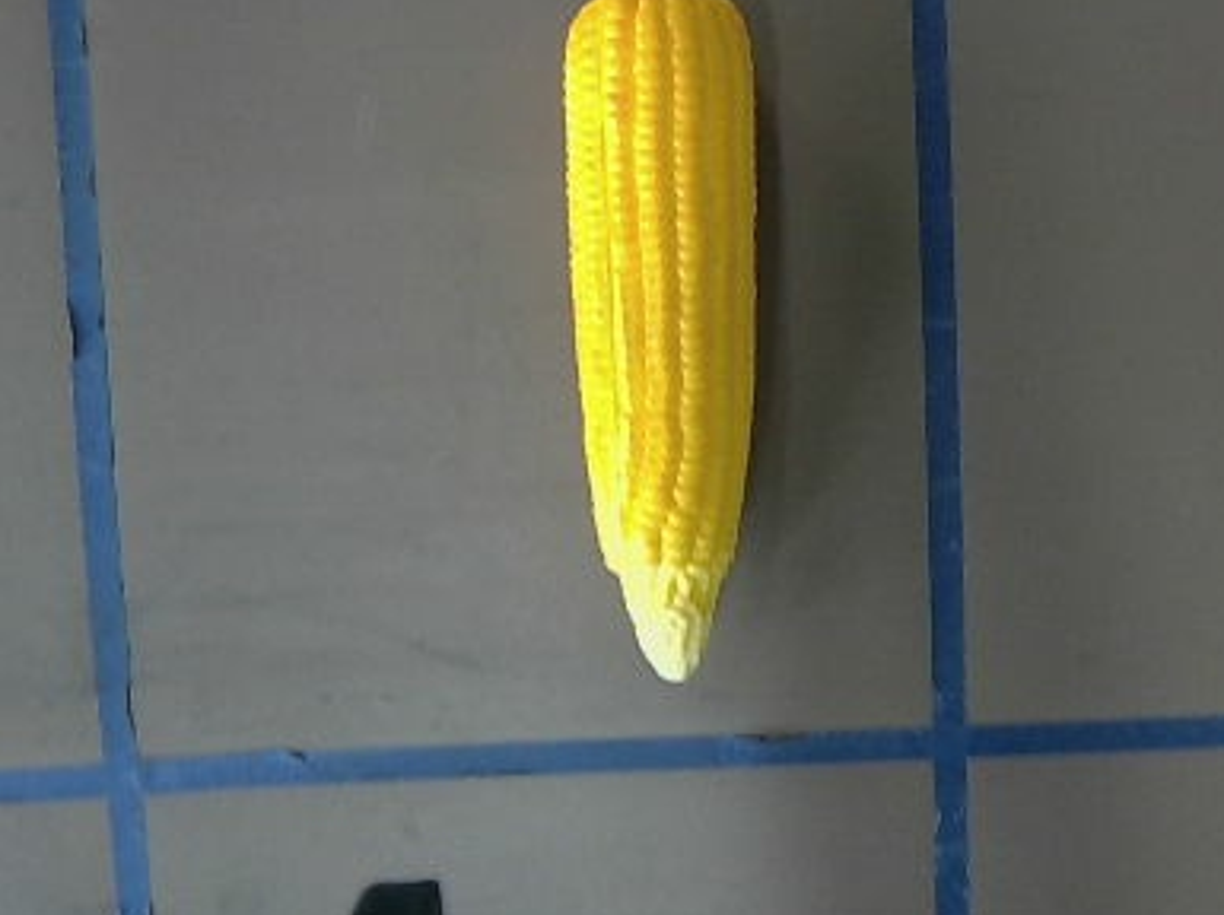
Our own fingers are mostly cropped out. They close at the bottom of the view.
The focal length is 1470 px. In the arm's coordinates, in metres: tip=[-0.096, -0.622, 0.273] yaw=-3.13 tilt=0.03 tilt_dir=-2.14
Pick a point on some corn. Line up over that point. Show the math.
Corn: at (656, 71)
Going straight down, the gripper lands at: (798, 500)
Offset right in the picture ≈ -0.037 m
Offset up in the picture ≈ 0.117 m
Picture right, in the arm's axes = (cos(yaw), sin(yaw)) = (cos(-3.13), sin(-3.13)) = (-1.000, -0.012)
Picture up, in the arm's axes = (-sin(yaw), cos(yaw)) = (0.012, -1.000)
Move = offset right × picture right + offset up × picture up = -0.037 × (-1.000, -0.012) + 0.117 × (0.012, -1.000) = (0.038, -0.117) m
New position = tip + move = (-0.096, -0.622) + (0.038, -0.117) = (-0.058, -0.739) m
Length of the move = √(0.038² + (-0.117)²) = 0.123 m
Lined up already (within 0.02 m)? 0.123 ≥ 0.02, so no
